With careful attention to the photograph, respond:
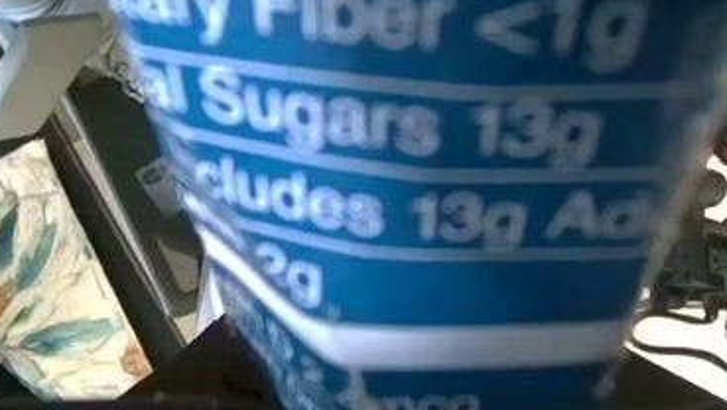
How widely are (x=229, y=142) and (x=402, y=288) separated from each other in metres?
0.020

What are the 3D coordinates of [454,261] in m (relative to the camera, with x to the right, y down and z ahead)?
(0.008, 0.005, 0.056)

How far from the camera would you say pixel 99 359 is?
2035mm

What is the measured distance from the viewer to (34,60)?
0.684 m

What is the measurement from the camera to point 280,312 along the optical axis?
0.063 metres

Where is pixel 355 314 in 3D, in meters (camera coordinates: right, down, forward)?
(-0.001, 0.010, 0.059)

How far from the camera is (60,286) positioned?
205.5cm

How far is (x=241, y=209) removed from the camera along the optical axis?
6.0cm

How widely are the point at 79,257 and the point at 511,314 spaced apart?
2.207 m

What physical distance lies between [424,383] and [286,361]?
1.4 cm

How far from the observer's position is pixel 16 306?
6.765ft

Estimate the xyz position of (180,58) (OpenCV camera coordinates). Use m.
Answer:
(-0.016, -0.013, 0.055)

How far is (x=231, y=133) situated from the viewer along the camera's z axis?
2.22 inches

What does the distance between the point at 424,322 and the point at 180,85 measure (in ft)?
0.100

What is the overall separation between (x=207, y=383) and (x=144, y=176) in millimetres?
1127

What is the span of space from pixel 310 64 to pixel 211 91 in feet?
0.034

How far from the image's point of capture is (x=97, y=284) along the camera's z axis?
6.701ft

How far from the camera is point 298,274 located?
0.196 feet
